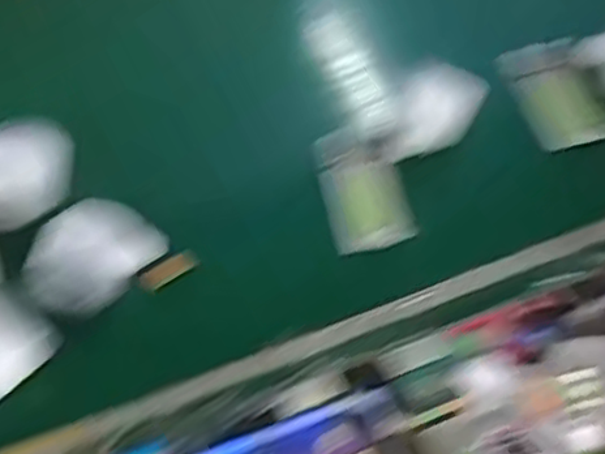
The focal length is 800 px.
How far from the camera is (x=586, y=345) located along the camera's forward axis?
21.80 inches

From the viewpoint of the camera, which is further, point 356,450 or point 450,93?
point 450,93

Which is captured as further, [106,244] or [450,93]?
[450,93]

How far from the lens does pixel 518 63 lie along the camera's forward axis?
0.714 m

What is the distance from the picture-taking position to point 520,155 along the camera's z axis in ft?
2.276

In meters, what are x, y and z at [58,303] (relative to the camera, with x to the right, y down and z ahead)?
(-0.167, 0.052, 0.537)

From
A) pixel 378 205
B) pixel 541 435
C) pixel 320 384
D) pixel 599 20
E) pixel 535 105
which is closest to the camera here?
pixel 541 435

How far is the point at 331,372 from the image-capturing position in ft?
1.845

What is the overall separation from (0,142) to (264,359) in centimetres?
25.1

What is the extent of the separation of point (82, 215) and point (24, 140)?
3.31 inches

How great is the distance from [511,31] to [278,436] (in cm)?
70.1

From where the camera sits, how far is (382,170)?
624 millimetres

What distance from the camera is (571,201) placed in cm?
69.0

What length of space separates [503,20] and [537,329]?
0.566m

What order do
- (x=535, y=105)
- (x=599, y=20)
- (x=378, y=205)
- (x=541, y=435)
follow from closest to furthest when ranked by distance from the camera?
(x=541, y=435)
(x=378, y=205)
(x=535, y=105)
(x=599, y=20)

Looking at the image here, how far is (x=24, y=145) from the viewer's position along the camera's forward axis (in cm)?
58.0

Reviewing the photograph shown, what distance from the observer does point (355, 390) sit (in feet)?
1.770

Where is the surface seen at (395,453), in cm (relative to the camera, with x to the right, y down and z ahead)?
(6.2, 15.1, 53.4)

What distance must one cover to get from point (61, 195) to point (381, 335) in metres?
0.261

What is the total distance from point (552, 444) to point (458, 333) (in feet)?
0.371

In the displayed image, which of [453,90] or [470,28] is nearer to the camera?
[453,90]

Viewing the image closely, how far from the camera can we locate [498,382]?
50.0 centimetres

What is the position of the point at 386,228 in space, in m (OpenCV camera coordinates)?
(0.064, 0.002, 0.615)
